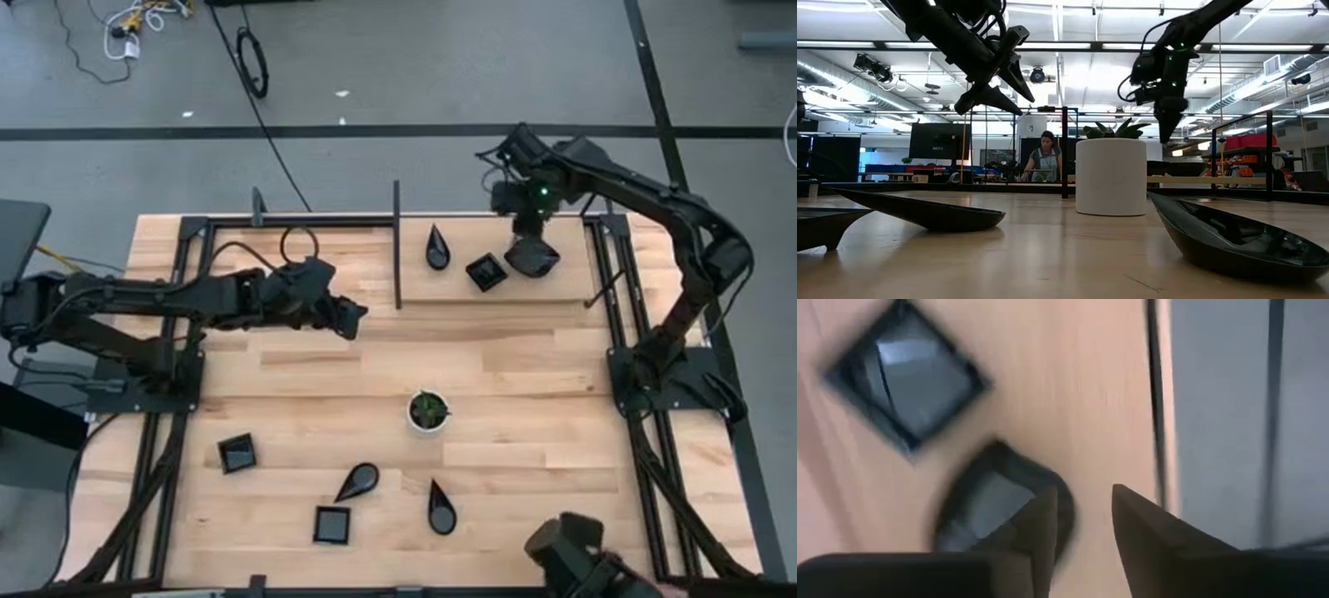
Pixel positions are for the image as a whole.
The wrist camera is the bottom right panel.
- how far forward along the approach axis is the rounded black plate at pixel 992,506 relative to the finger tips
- 6.4 centimetres
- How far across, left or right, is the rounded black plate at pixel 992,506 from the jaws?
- left: 5.8 centimetres
